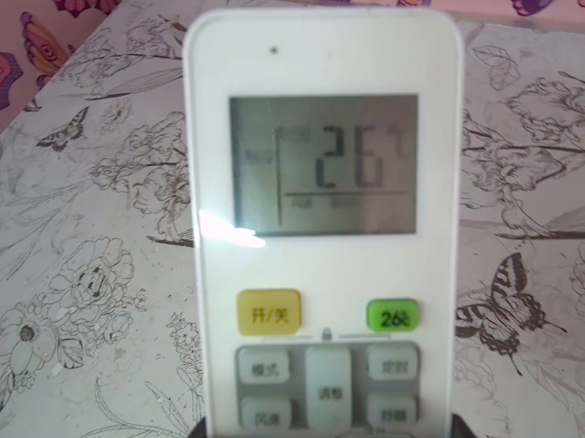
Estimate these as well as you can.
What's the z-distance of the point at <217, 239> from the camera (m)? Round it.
Roughly 0.08 metres from the viewpoint.

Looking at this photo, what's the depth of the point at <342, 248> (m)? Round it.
I'd say 0.08 metres.

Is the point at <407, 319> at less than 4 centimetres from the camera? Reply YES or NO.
NO

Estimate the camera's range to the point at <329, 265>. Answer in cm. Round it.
I'd say 8 centimetres.

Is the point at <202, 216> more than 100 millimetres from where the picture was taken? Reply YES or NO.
NO

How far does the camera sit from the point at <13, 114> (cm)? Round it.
Close to 72 centimetres.

